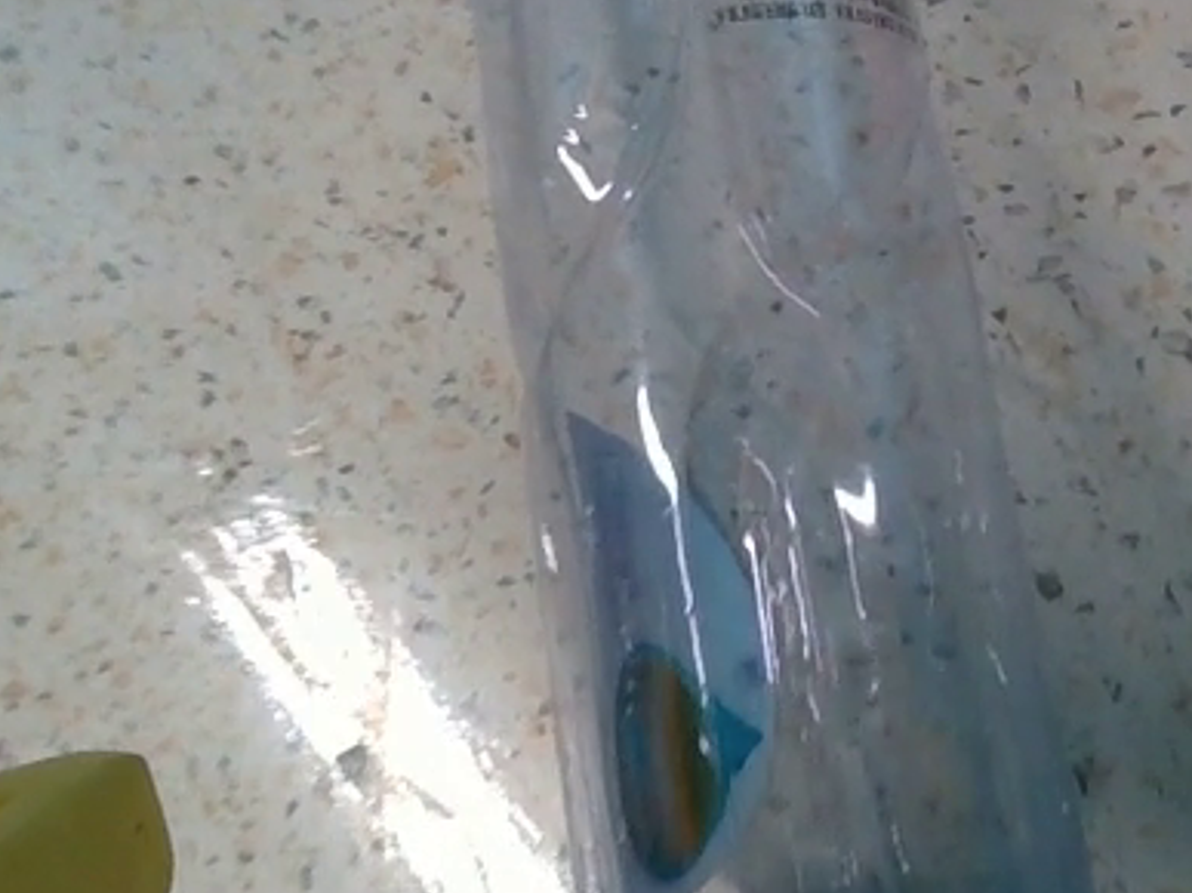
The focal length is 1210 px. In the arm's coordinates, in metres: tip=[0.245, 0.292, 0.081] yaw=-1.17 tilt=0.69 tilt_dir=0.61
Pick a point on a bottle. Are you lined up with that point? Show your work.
Bottle: at (774, 441)
Where the gripper would land, going straight down: (804, 765)
Error right in the picture ≈ -0.002 m
Error up in the picture ≈ 0.033 m
Picture right, in the arm's axes = (cos(yaw), sin(yaw)) = (cos(-1.17), sin(-1.17)) = (0.390, -0.921)
Picture up, in the arm's axes = (-sin(yaw), cos(yaw)) = (0.921, 0.390)
Move = error right × picture right + error up × picture up = -0.002 × (0.390, -0.921) + 0.033 × (0.921, 0.390) = (0.030, 0.015) m
Target = tip + move = (0.245, 0.292) + (0.030, 0.015) = (0.275, 0.307) m
Distance to move = √(0.030² + 0.015²) = 0.034 m
Lined up (within 0.02 m)? 0.034 ≥ 0.02, so no
